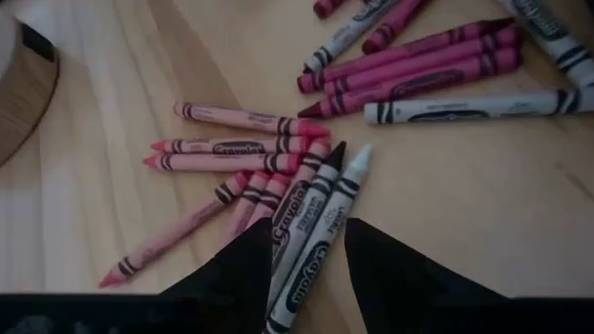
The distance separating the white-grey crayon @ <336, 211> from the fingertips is 21 mm.
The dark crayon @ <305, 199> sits 132 mm from the camera.
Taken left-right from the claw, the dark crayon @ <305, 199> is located 1 mm to the left.
